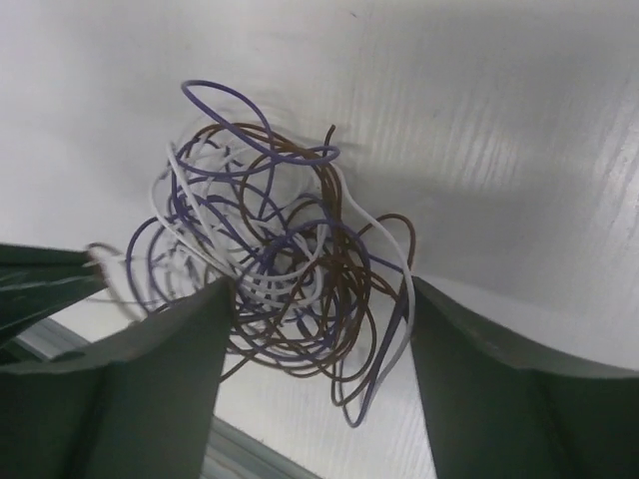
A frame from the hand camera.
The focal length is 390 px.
larger camera distance the point at x=277, y=125 or the point at x=84, y=306:
the point at x=84, y=306
the point at x=522, y=152 depth (from camera):
136 millimeters
the point at x=7, y=270 range from camera:
128 millimeters
distance camera to the point at x=138, y=152:
220 millimeters
farther target (the point at x=517, y=101, the point at x=394, y=388):
the point at x=394, y=388
estimated 3D distance, the point at x=7, y=270 to the point at x=394, y=388:
159 millimeters
